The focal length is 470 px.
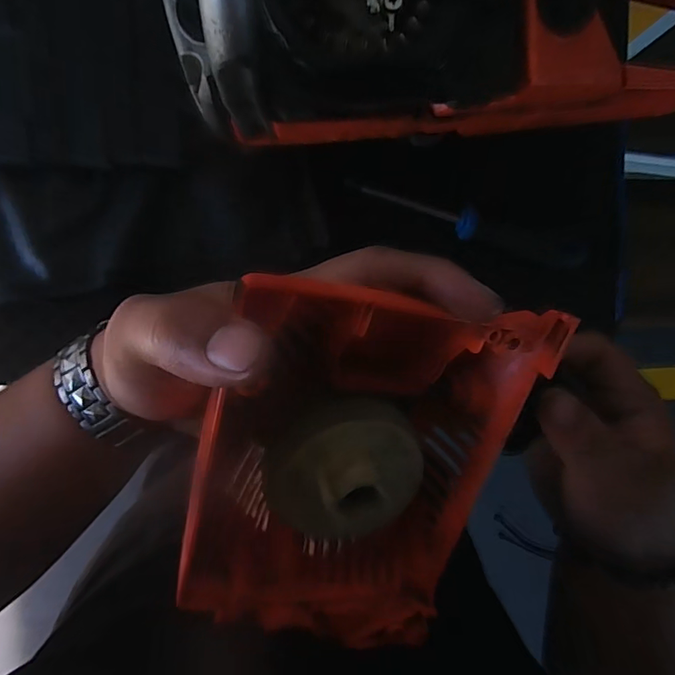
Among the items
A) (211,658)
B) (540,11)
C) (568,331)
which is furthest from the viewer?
(211,658)

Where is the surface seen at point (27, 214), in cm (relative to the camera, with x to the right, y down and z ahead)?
(-22.9, -9.1, 34.4)

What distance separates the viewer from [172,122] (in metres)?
0.345

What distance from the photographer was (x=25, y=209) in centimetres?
34.3

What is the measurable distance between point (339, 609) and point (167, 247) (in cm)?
27.7

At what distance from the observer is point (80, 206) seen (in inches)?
13.72

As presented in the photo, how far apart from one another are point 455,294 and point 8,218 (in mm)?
345

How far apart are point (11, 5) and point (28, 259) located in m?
0.175

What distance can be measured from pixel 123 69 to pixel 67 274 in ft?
0.508

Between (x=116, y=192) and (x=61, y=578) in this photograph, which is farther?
(x=116, y=192)

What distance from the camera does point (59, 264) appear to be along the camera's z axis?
0.350 m

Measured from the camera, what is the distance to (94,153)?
34.4cm

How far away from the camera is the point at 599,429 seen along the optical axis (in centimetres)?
21.0

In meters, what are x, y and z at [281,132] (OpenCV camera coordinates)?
(-0.036, -0.134, 0.304)

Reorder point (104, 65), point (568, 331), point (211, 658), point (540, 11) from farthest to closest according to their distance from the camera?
1. point (104, 65)
2. point (211, 658)
3. point (540, 11)
4. point (568, 331)

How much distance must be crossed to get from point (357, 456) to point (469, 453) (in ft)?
0.191

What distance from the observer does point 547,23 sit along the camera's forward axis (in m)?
0.259

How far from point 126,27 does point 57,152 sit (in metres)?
0.102

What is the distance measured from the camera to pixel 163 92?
341mm

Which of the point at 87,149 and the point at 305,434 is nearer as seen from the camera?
the point at 305,434

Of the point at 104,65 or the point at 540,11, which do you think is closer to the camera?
the point at 540,11

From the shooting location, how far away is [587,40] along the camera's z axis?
272mm

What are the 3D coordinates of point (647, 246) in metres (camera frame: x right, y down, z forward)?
(1.282, -0.378, 1.933)
